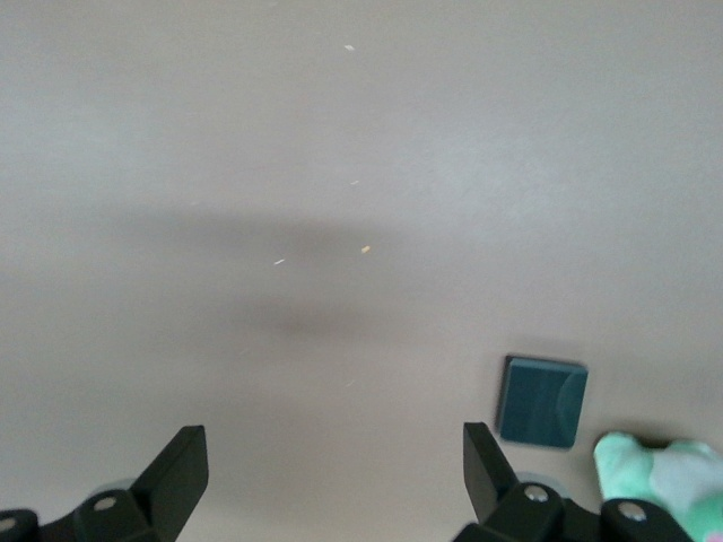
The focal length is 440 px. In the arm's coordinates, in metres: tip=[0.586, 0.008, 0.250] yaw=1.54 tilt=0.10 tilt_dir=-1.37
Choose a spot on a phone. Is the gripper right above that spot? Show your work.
Phone: pixel (543, 402)
Where the gripper would land: (375, 299)
Offset right in the picture ≈ 0.156 m
Offset up in the picture ≈ -0.096 m
Picture right, in the arm's axes = (cos(yaw), sin(yaw)) = (cos(1.54), sin(1.54)) = (0.031, 1.000)
Picture up, in the arm's axes = (-sin(yaw), cos(yaw)) = (-1.000, 0.031)
Move = offset right × picture right + offset up × picture up = 0.156 × (0.031, 1.000) + (-0.096) × (-1.000, 0.031) = (0.101, 0.153) m
New position = tip + move = (0.586, 0.008) + (0.101, 0.153) = (0.687, 0.161) m
Distance to move = √(0.101² + 0.153²) = 0.183 m
Lined up (within 0.02 m)? 0.183 ≥ 0.02, so no
